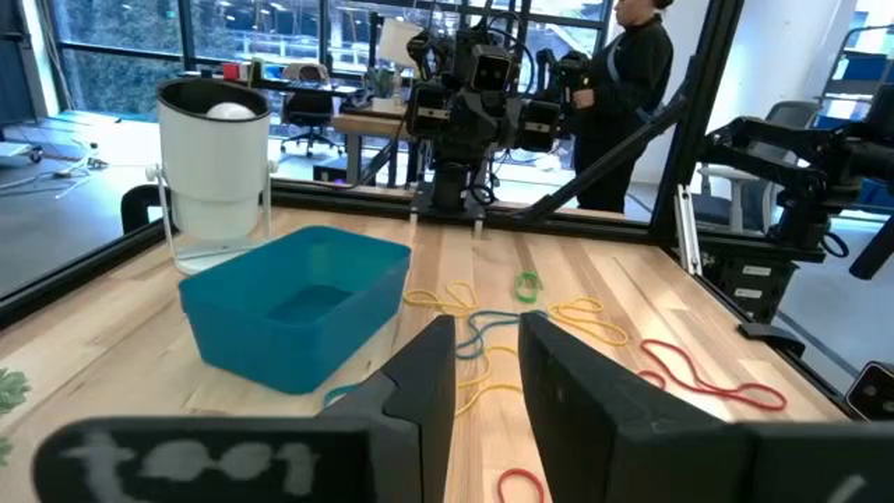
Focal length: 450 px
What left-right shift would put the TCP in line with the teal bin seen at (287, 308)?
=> 176 mm left
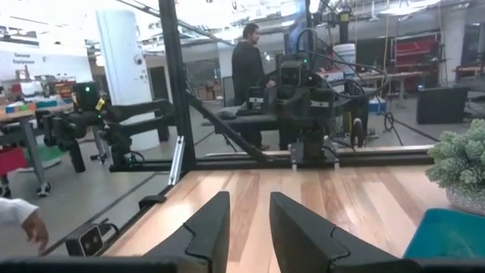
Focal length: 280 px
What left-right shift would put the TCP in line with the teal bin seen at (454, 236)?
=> 273 mm right
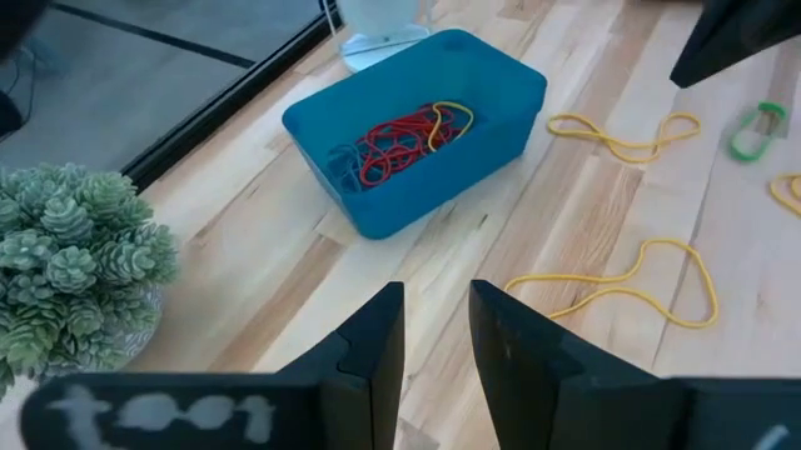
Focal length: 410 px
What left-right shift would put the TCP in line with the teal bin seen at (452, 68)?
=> 36 mm right
